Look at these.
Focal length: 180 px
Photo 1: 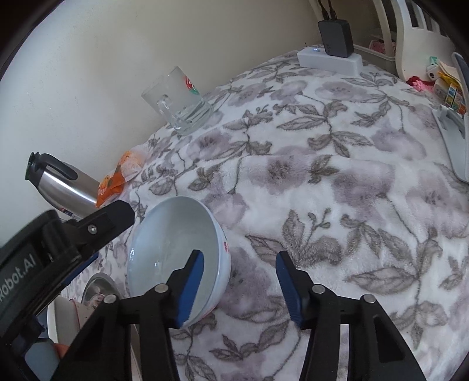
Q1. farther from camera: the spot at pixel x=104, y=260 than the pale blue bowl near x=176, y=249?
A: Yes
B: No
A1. A

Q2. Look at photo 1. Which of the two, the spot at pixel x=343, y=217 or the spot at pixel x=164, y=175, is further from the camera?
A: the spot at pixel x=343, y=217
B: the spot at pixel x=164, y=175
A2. B

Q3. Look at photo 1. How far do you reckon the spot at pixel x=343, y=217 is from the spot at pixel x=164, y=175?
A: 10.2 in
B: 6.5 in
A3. A

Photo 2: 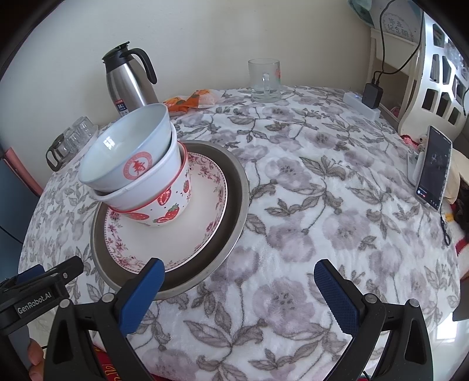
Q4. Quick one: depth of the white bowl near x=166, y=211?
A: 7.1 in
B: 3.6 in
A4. A

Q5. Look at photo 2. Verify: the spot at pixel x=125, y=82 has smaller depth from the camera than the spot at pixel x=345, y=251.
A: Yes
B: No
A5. B

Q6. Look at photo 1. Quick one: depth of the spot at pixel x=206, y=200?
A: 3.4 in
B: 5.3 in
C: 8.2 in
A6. C

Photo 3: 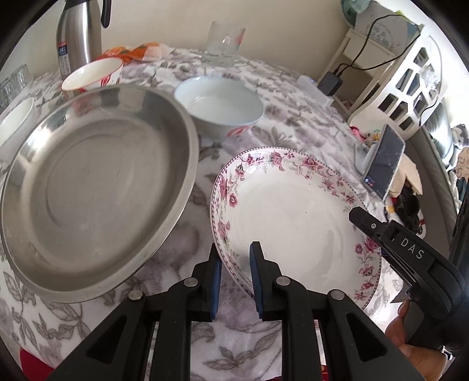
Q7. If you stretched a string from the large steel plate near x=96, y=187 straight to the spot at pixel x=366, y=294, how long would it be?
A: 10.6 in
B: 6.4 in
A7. A

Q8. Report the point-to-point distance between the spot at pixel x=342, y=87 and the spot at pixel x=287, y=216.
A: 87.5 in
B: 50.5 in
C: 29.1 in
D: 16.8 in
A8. C

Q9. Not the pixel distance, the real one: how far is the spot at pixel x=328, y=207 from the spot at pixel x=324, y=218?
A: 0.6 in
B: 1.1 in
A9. A

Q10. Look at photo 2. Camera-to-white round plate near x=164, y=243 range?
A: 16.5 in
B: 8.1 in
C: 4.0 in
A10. B

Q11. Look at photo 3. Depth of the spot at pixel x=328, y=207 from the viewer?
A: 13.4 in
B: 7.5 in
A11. B

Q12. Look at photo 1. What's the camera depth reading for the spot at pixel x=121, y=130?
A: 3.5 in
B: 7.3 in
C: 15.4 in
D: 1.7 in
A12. C

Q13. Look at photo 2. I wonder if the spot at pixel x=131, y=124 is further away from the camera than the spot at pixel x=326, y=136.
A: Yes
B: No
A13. B

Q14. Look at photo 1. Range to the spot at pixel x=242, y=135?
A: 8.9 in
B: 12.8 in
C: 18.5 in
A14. A

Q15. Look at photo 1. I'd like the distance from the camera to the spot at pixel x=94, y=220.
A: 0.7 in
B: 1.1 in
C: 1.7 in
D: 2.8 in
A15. D

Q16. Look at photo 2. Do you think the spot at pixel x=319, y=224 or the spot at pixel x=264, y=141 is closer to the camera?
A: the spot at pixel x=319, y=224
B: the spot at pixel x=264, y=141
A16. A

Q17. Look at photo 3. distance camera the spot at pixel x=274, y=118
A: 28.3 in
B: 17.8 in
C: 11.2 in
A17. C

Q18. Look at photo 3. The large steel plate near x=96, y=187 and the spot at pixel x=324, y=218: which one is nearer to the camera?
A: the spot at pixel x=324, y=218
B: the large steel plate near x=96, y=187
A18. B

